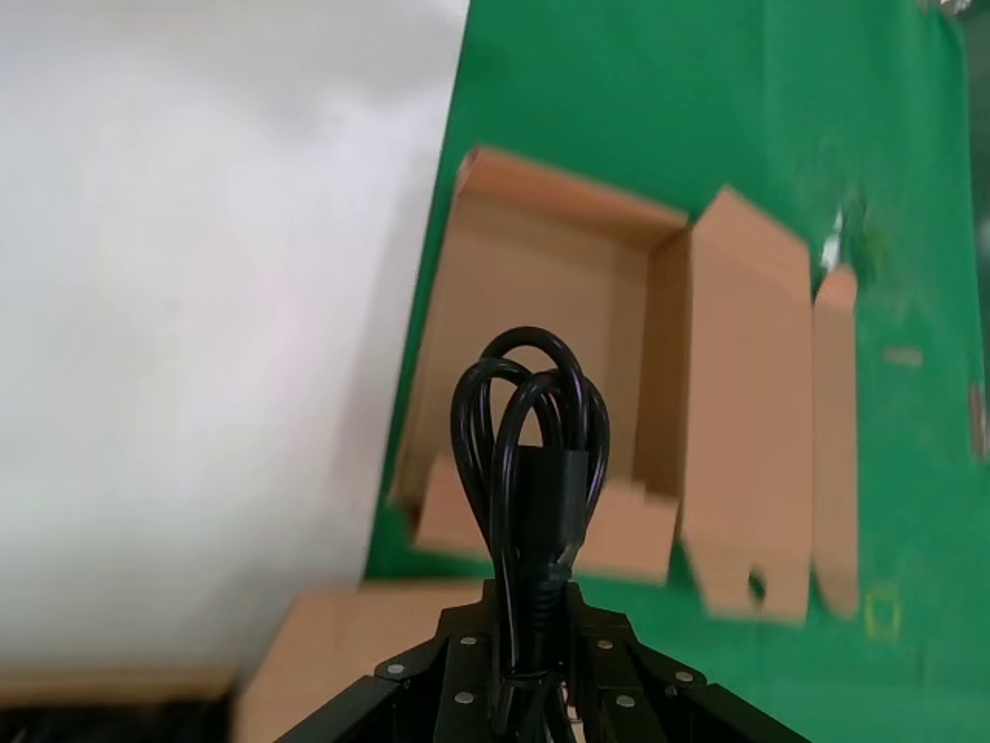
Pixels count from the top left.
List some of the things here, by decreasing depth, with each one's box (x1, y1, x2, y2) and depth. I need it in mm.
- brown cardboard box: [394, 149, 687, 582], 468 mm
- open cardboard box: [393, 149, 812, 622], 442 mm
- brown cardboard box: [235, 582, 481, 743], 326 mm
- open cardboard box: [0, 666, 237, 743], 266 mm

